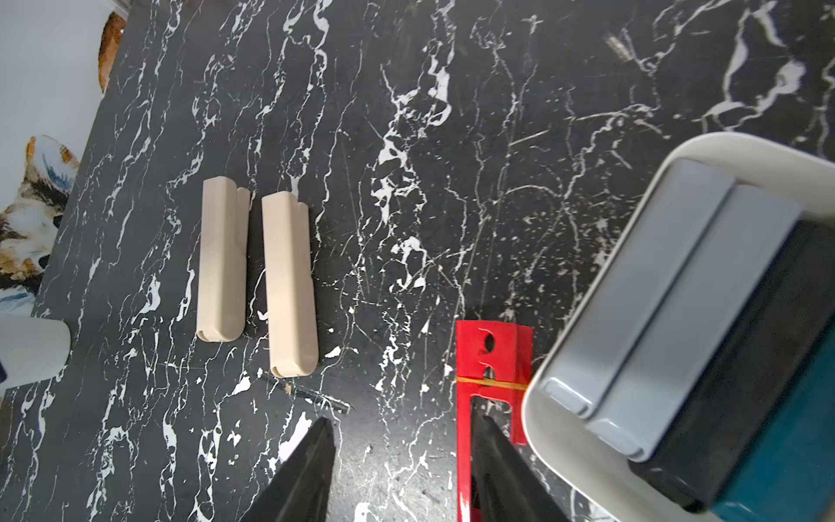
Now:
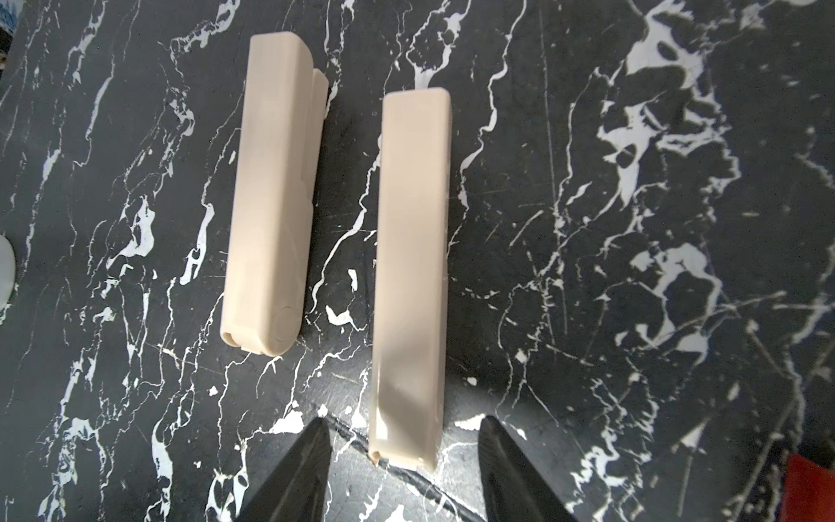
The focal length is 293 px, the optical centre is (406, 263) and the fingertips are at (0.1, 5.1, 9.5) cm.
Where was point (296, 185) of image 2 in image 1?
[233, 250]
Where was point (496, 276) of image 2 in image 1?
[336, 272]
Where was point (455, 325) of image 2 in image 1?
[320, 303]
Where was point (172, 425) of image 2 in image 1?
[175, 410]
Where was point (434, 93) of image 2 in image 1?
[281, 194]
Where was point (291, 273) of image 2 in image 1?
[233, 294]
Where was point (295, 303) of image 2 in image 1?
[239, 312]
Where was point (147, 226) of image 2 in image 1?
[155, 292]
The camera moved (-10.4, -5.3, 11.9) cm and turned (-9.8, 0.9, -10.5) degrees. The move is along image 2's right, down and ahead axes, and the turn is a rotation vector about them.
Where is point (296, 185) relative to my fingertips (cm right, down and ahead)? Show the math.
In image 1: (233, 250)
Lens distortion: small
Corrected for the turn = (233, 250) rotated by (9.8, -0.9, 10.5) degrees = (231, 165)
Disparity in x = 231 - 296 = -65 px
Pixels from centre = 231 - 406 = -175 px
Depth = (focal length * move right - pixels from centre * move ahead) / disparity = (293 * (-10.4) - (-175) * 11.9) / (-65) = (-3047.2 - (-2082.5)) / (-65) = -964.7 / (-65) = 14.8 cm
Right of the camera ≈ -5.6 cm
Down from the camera ≈ -3.7 cm
Offset = (right, down, depth) - fingertips = (-5.6, -3.7, 14.8) - (0.1, 5.1, 9.5) = (-5.7, -8.8, 5.3) cm
If I closed now, would that point be between the fingertips? no
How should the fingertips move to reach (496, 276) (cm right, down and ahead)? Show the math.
In image 1: (336, 272)
Lens distortion: small
Corrected for the turn = (336, 272) rotated by (9.8, -0.9, 10.5) degrees = (334, 208)
Disparity in x = 334 - 496 = -162 px
Pixels from centre = 334 - 406 = -72 px
Depth = (focal length * move right - pixels from centre * move ahead) / disparity = (293 * (-10.4) - (-72) * 11.9) / (-162) = (-3047.2 - (-856.8)) / (-162) = -2190.4 / (-162) = 13.5 cm
Right of the camera = (x - centre x) * depth / focal length = (496 - 406) * 13.5 / 293 = 4.1 cm
Down from the camera = (y - centre y) * depth / focal length = (276 - 263) * 13.5 / 293 = 0.6 cm
Offset = (right, down, depth) - fingertips = (4.1, 0.6, 13.5) - (0.1, 5.1, 9.5) = (4.0, -4.5, 4.0) cm
If I closed now, would that point be between the fingertips? no
